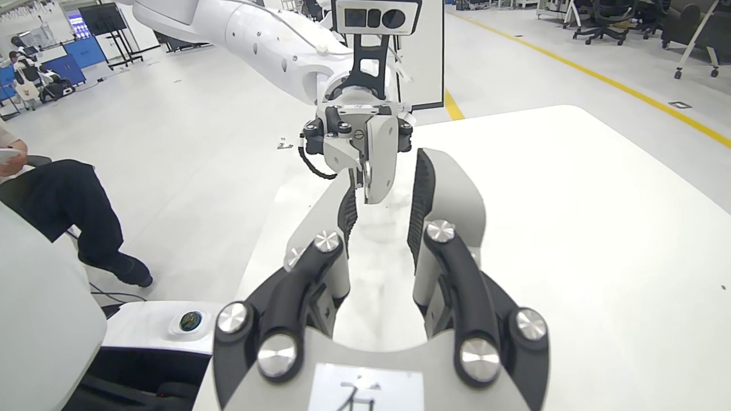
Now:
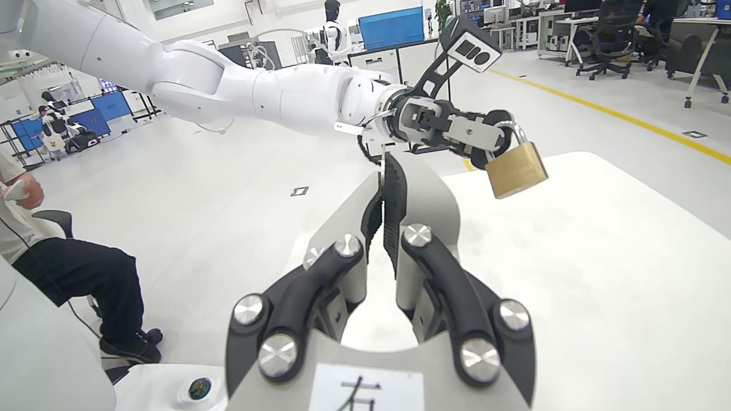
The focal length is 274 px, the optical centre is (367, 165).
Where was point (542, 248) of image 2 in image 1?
[522, 190]
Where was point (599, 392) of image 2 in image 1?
[566, 314]
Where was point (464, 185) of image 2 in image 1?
[448, 136]
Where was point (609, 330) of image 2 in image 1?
[579, 261]
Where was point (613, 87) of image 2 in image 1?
[607, 53]
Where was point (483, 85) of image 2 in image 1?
[478, 43]
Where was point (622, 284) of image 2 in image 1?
[595, 222]
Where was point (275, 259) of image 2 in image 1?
[262, 209]
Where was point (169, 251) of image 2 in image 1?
[155, 201]
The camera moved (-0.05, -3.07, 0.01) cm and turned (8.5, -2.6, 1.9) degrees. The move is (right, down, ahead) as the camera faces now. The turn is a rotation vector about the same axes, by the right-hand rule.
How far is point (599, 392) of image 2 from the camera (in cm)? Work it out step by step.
Same point in image 1: (566, 314)
Lens distortion: too large to triangulate
Depth by eye: about 20.2 cm
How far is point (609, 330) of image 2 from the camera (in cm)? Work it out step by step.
Same point in image 1: (579, 261)
Lens distortion: too large to triangulate
Depth by eye: about 24.4 cm
